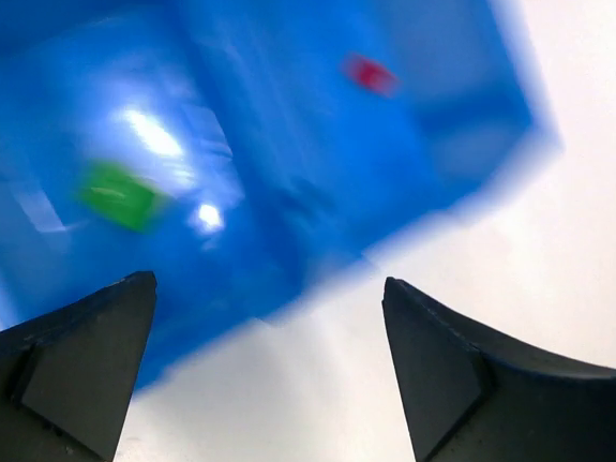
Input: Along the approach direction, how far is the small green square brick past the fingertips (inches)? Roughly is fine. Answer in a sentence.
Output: Depth-wise, along the approach, the small green square brick lies in front of the fingers by 4 inches.
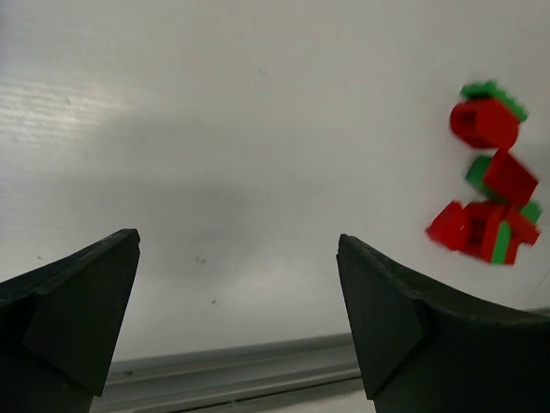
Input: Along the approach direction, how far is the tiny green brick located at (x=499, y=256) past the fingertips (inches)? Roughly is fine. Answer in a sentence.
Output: Depth-wise, along the approach, the tiny green brick located at (x=499, y=256) lies in front of the fingers by 5 inches.
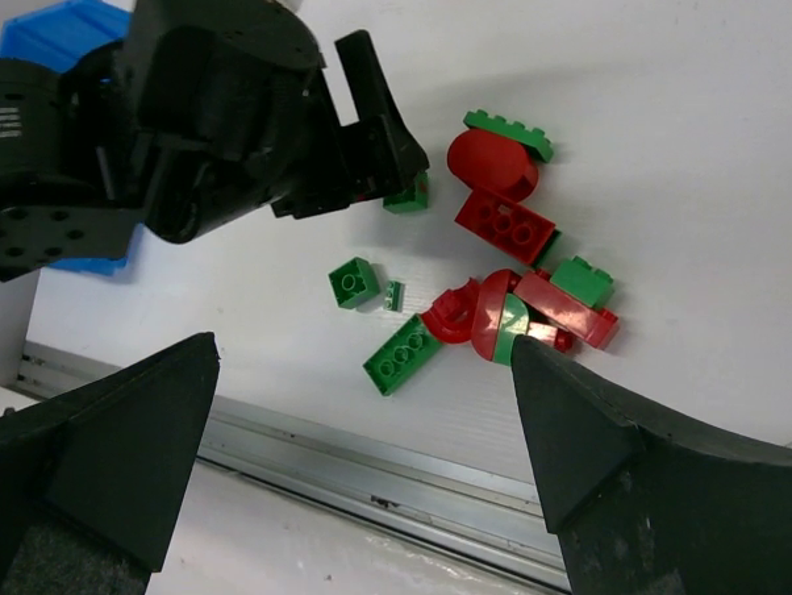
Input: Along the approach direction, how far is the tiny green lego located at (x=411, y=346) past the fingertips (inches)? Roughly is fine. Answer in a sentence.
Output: Depth-wise, along the approach, the tiny green lego located at (x=411, y=346) lies in front of the fingers by 5 inches.
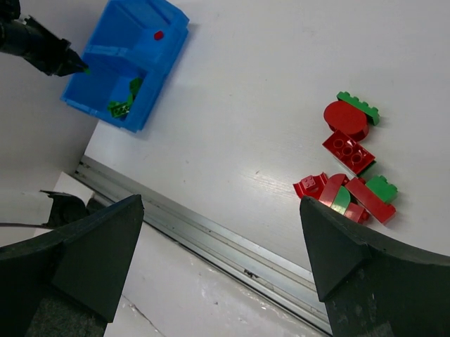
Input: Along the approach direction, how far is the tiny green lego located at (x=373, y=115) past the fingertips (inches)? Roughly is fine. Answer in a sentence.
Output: Depth-wise, along the approach, the tiny green lego located at (x=373, y=115) lies in front of the fingers by 8 inches.
